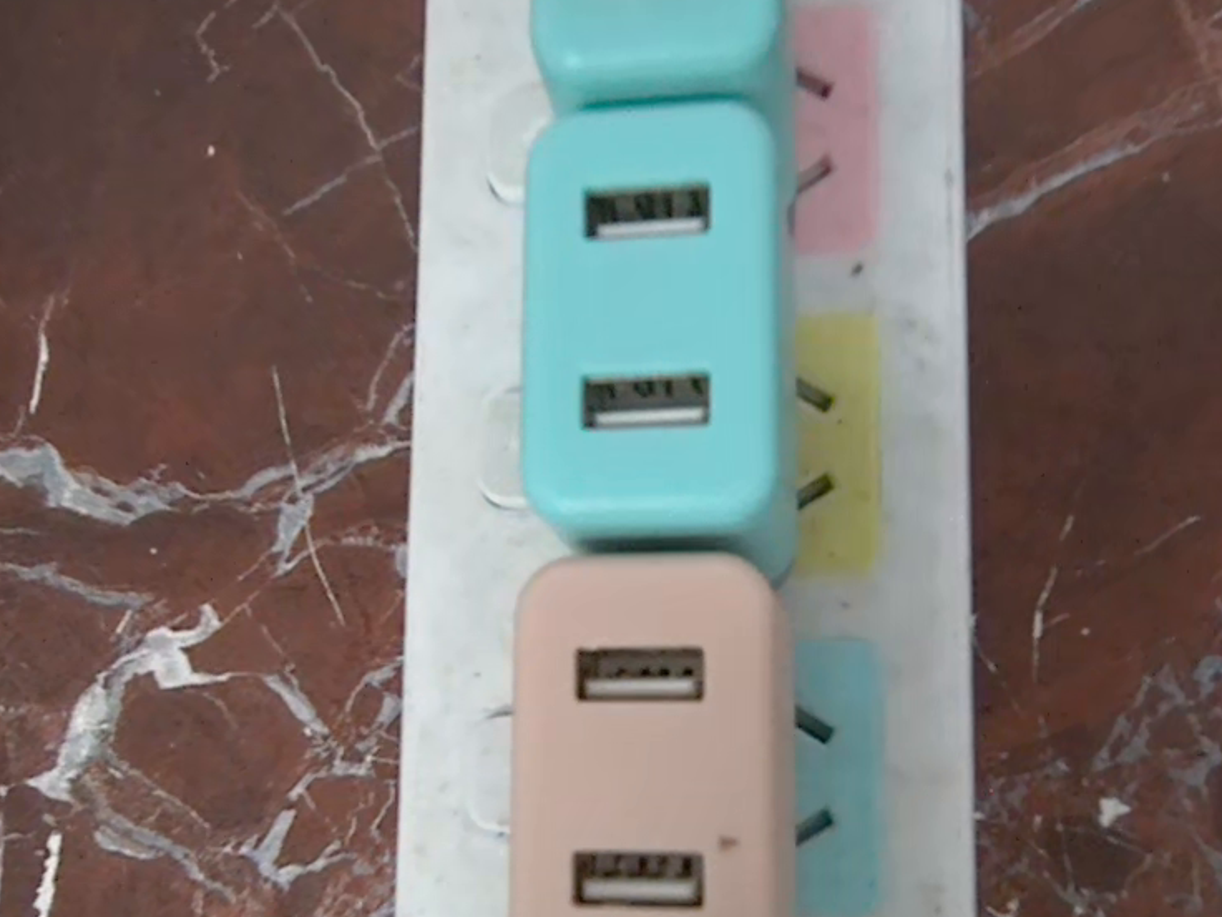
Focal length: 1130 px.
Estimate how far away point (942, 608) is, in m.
0.148
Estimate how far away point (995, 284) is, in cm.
18.2
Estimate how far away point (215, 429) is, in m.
0.198
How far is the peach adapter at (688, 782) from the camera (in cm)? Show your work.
Actual span ≈ 2.6 cm
Opposite edges: (514, 779), (793, 784)
Span in the image = √((793 - 514)² + (784 - 779)²) = 279 px
Depth = focal length · actual span / span in the image = 1130 · 2.6 / 279 = 10.5 cm
